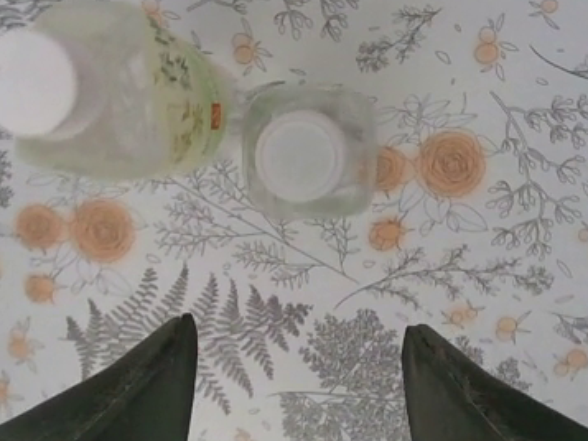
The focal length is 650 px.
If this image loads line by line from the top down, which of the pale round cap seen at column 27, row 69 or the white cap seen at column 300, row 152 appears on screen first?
the pale round cap
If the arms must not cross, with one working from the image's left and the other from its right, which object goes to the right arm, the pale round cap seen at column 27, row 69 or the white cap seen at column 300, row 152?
the white cap
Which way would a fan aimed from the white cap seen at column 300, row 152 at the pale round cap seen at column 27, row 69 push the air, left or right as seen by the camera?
left
